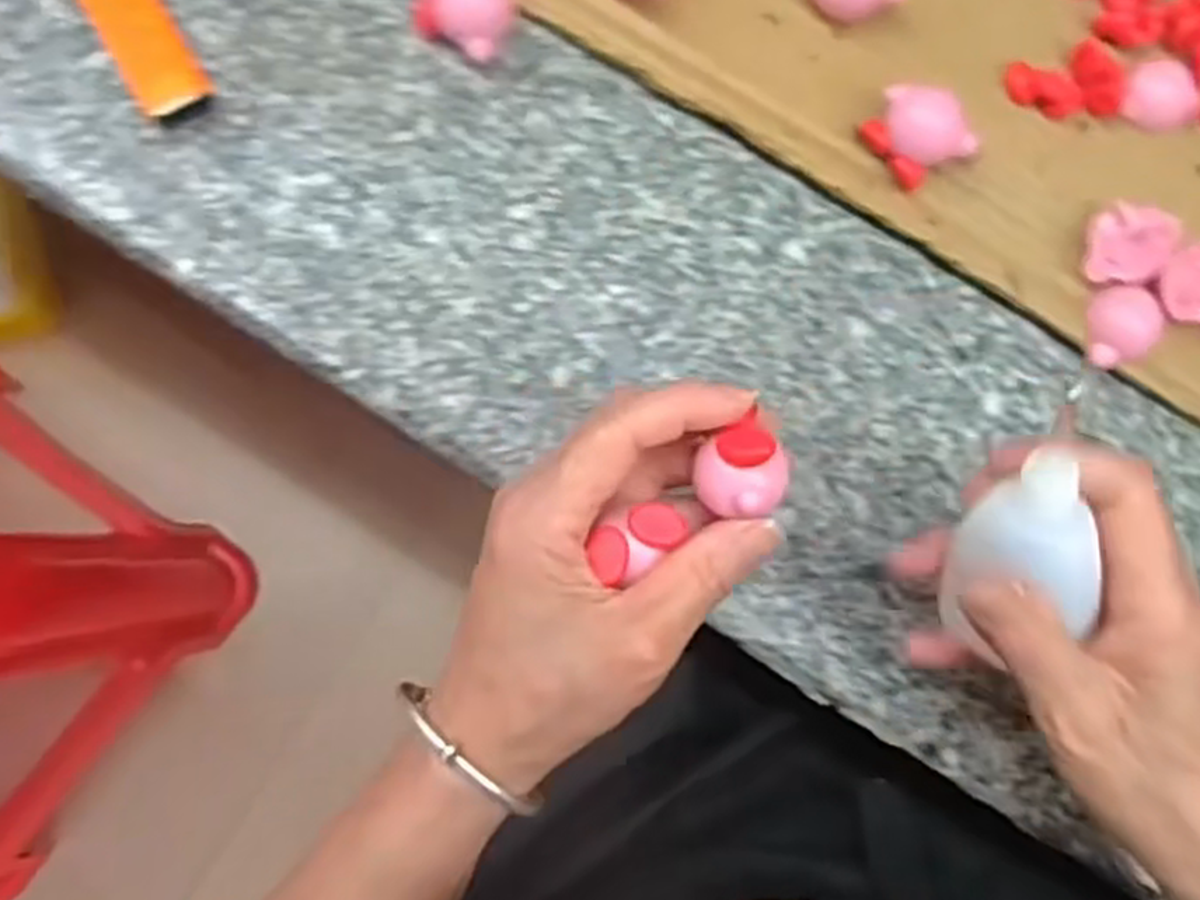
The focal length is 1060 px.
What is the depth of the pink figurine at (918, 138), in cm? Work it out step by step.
Opposite edges: (871, 153), (961, 104)
Real size ≈ 3.8 cm
Apparent size = √((961 - 871)² + (153 - 104)²) = 102 px
Depth = focal length × real size / apparent size = 1060 × 3.8 / 102 = 39.5 cm
